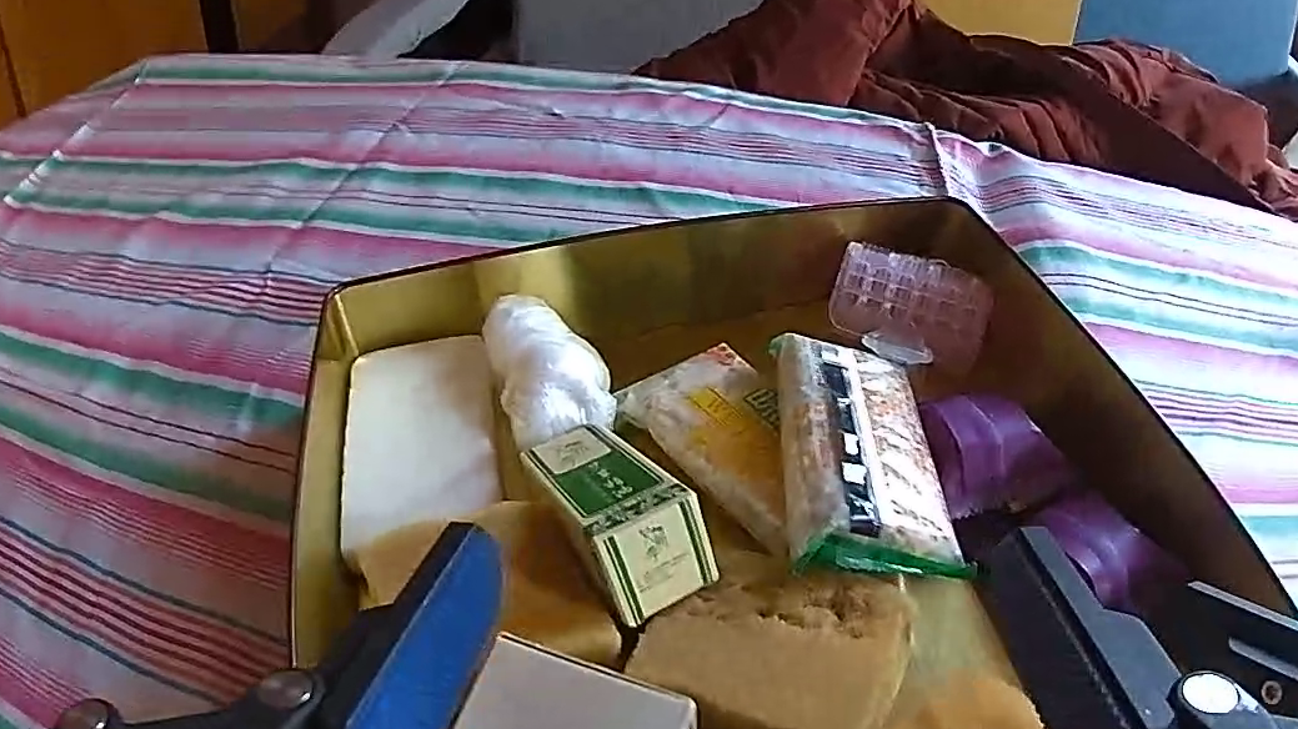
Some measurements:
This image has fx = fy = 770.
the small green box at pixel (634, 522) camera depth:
19.5 cm.
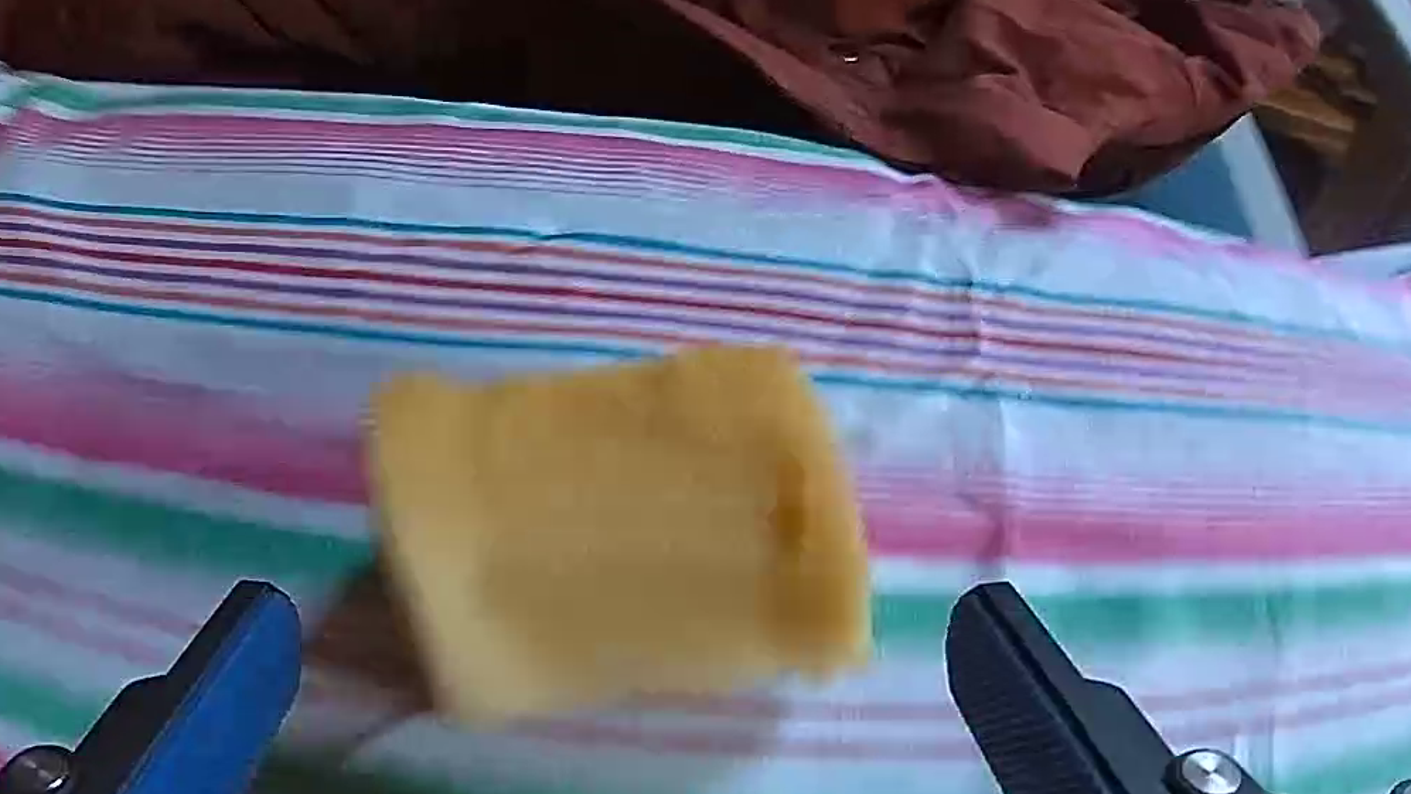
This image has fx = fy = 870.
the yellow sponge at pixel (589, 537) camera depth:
12.4 cm.
